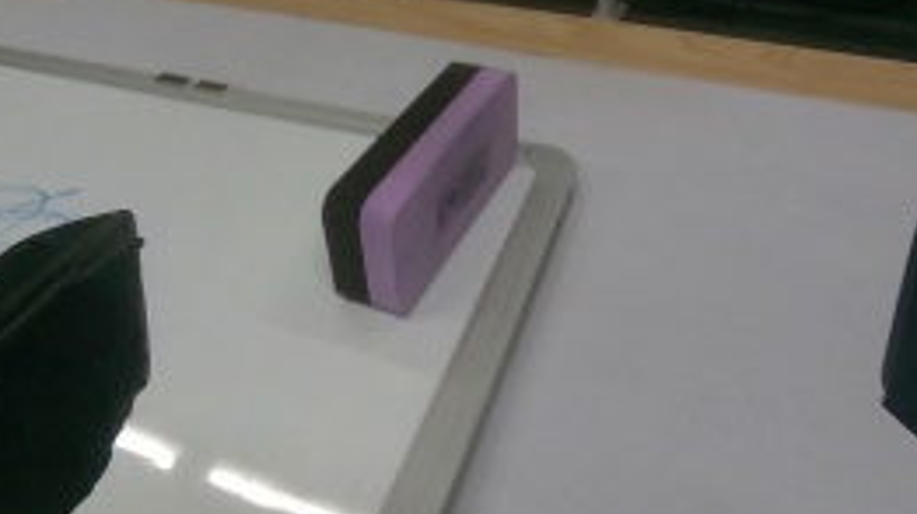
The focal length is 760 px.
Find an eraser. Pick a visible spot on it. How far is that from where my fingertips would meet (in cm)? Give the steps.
Where the fingertips would meet: pixel (496, 243), depth ≈ 11.2 cm
Eraser: pixel (407, 197), depth ≈ 25.5 cm
Ahead = object depth - fingertip depth = 25.5 - 11.2 = 14.3 cm
Right of the fingertips ≈ -1.8 cm
Down from the fingertips ≈ -0.7 cm
Distance = sqrt(ahead^2 + right^2 + down^2) = sqrt(14.3^2 + (-1.8)^2 + (-0.7)^2) = 14.4 cm
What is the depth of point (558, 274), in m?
0.305
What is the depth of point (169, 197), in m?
0.339
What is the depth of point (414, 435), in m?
0.240
